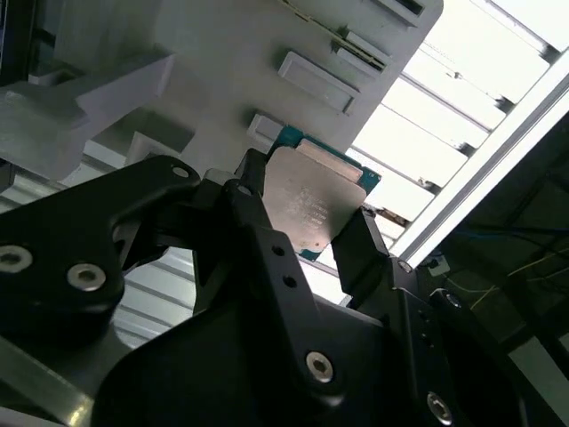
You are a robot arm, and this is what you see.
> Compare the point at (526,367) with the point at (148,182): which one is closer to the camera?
The point at (148,182)
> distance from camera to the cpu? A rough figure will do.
14 centimetres
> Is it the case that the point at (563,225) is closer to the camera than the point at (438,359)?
No
